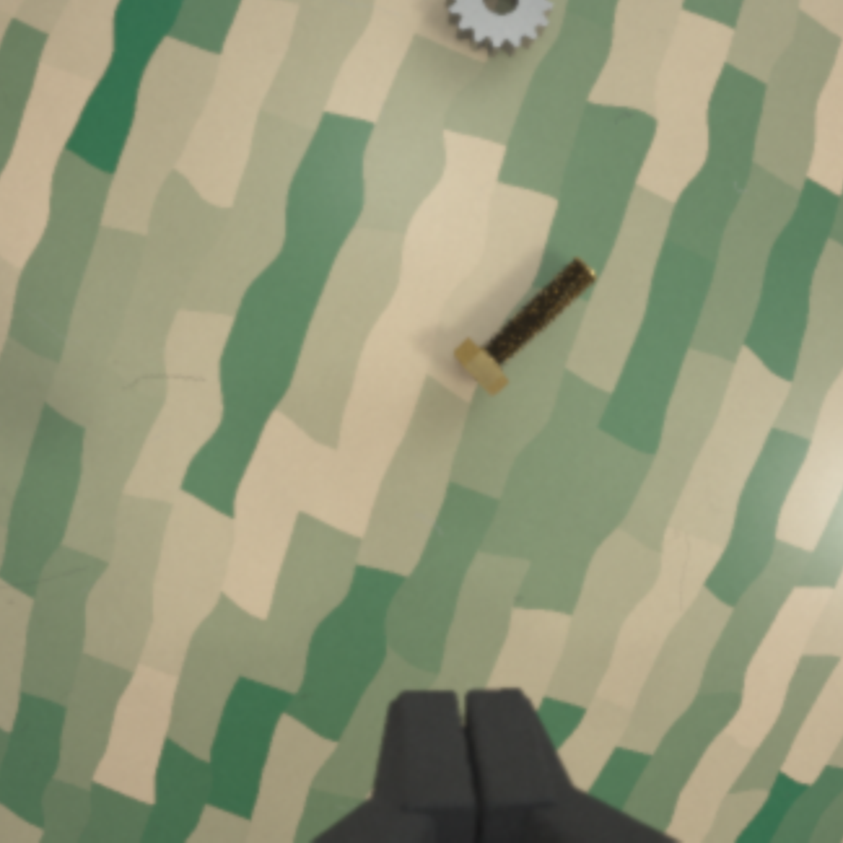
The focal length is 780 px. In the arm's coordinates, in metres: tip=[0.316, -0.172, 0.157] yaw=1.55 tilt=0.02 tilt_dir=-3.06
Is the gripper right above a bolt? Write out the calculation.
Bolt: at (525, 325)
Where the gripper would land: (427, 542)
Offset right in the image ≈ 0.022 m
Offset up in the image ≈ 0.054 m
Image right, in the arm's axes = (cos(yaw), sin(yaw)) = (cos(1.55), sin(1.55)) = (0.021, 1.000)
Image up, in the arm's axes = (-sin(yaw), cos(yaw)) = (-1.000, 0.021)
Move = offset right × image right + offset up × image up = 0.022 × (0.021, 1.000) + 0.054 × (-1.000, 0.021) = (-0.054, 0.023) m
Goal = tip + move = (0.316, -0.172) + (-0.054, 0.023) = (0.262, -0.149) m
Length of the move = √((-0.054)² + 0.023²) = 0.059 m
Lined up (within 0.02 m)? 0.059 ≥ 0.02, so no
